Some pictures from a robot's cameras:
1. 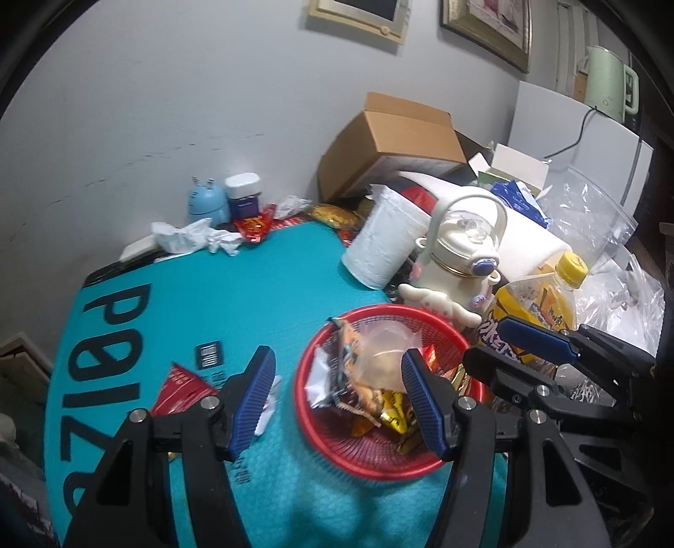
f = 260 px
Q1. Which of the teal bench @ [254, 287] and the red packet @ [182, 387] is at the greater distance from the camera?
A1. teal bench

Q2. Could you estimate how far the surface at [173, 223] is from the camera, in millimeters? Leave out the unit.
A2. 471

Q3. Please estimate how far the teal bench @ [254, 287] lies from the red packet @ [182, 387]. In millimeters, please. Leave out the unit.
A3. 200

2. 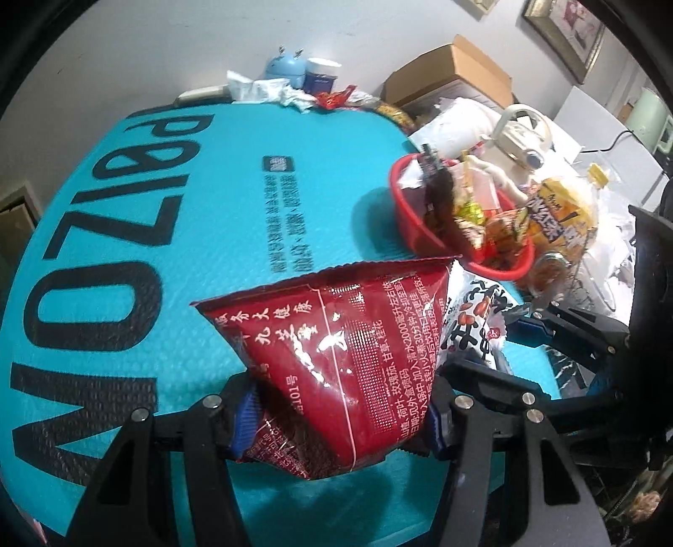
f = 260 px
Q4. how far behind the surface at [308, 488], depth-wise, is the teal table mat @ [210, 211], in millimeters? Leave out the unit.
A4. 101

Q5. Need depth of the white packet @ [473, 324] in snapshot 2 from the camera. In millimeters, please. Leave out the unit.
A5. 117

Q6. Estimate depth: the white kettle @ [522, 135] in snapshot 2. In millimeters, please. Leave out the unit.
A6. 236

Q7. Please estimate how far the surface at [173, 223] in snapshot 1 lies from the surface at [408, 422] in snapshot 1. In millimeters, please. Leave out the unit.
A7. 559

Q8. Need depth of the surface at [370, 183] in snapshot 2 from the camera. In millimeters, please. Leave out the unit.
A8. 307

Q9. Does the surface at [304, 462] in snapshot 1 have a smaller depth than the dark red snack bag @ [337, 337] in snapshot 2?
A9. no

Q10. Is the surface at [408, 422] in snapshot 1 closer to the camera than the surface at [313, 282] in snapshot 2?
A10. no

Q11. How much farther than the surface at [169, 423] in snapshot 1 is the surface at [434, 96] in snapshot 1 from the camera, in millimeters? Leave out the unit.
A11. 474

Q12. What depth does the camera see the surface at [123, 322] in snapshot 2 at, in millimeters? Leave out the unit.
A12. 144

